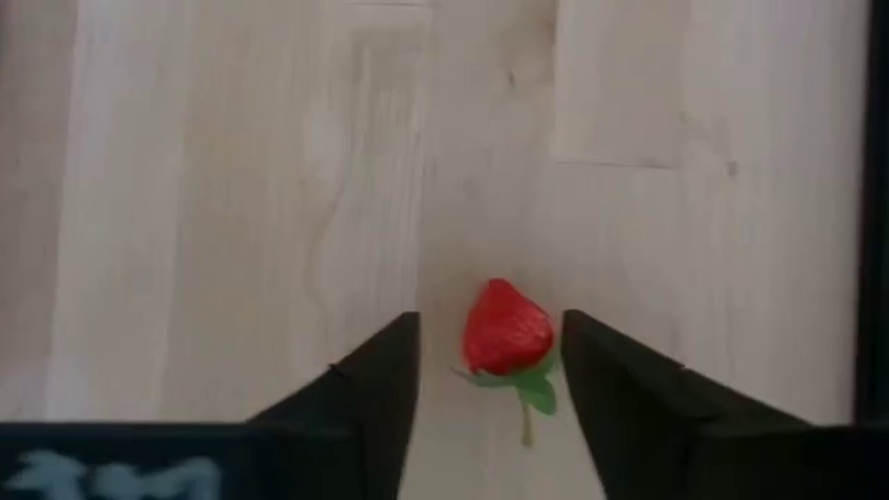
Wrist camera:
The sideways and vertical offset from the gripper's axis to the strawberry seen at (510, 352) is 0.9 centimeters to the right and 2.2 centimeters down.
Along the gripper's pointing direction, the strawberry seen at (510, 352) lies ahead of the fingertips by 2.4 centimeters.
